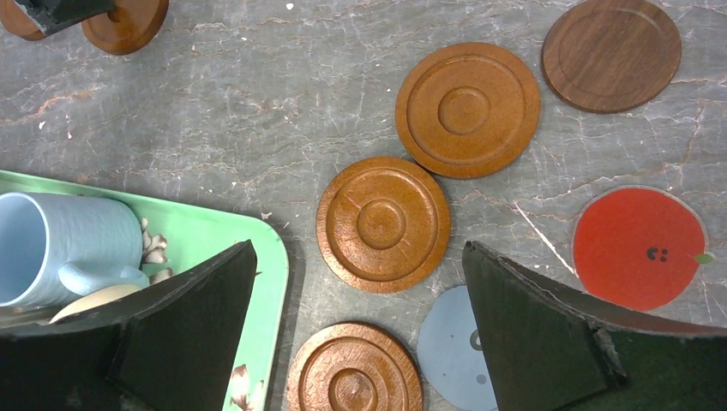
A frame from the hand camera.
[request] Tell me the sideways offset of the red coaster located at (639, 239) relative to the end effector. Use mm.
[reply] That's 195 mm right.
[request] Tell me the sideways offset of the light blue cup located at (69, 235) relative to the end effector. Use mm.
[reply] That's 233 mm left.
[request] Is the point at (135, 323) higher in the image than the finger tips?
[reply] No.
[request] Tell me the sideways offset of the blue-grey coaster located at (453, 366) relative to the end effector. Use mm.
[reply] That's 70 mm right.
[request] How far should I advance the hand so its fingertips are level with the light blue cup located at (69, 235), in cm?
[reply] The light blue cup located at (69, 235): 8.6 cm.
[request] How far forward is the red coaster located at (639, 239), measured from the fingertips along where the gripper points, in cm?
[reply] Estimated 6.3 cm.
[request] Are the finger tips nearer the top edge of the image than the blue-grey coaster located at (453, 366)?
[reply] Yes.
